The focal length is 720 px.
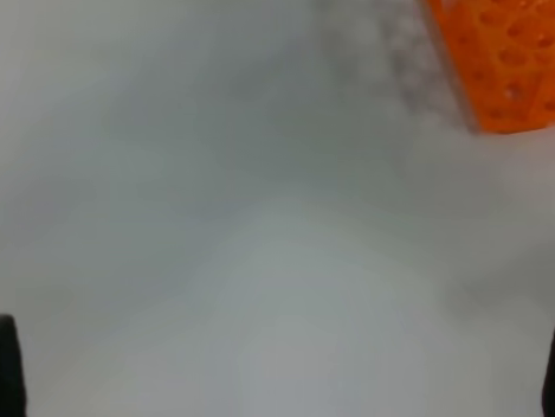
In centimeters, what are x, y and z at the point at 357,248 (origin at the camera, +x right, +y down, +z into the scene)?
(4.3, 2.1, 38.6)

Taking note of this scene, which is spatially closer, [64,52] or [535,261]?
[535,261]

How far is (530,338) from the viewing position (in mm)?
356

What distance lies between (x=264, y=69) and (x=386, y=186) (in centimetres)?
12.1

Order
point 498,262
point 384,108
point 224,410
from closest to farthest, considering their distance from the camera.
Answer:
point 224,410 < point 498,262 < point 384,108

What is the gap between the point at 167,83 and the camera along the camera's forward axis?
46.1 centimetres

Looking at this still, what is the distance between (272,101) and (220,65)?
48mm

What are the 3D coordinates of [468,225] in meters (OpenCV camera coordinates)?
(0.104, 0.009, 0.396)

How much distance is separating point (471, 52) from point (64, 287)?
280mm

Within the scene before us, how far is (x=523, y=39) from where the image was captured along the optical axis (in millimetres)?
410

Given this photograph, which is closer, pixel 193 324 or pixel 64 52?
pixel 193 324

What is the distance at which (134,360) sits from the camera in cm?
34.7

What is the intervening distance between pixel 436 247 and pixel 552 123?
0.121m

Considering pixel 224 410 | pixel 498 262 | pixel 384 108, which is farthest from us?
pixel 384 108

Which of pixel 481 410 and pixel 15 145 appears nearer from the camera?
pixel 481 410

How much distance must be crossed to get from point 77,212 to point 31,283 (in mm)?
48

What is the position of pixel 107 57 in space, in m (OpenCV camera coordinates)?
(-0.113, -0.100, 0.475)

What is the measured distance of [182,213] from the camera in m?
0.399

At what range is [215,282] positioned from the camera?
373 millimetres

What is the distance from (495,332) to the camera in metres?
0.358

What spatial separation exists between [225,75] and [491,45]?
16.6 cm

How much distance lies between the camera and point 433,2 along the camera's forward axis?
1.612 ft

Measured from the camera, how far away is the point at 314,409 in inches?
13.14
